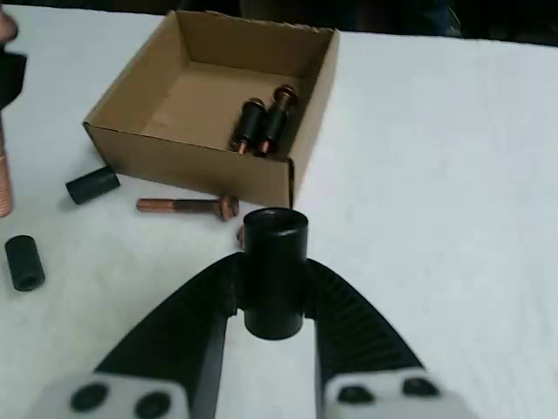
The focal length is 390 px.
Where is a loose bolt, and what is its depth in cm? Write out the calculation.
Position in the image: (187, 207)
Edges: (137, 209), (238, 209)
Size in the image = 238 − 137 = 101 px
True size ≈ 7.6 cm
Depth = focal length × true size / size in the image = 390 × 7.6 / 101 = 29.3 cm
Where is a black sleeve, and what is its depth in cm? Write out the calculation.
Position in the image: (275, 263)
Edges: (272, 340), (276, 208)
Size in the image = √((276 − 272)² + (340 − 208)²) = 132 px
True size ≈ 4.4 cm
Depth = focal length × true size / size in the image = 390 × 4.4 / 132 = 13.0 cm
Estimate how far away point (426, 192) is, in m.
0.29
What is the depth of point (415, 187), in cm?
29.8
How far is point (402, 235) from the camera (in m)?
0.28
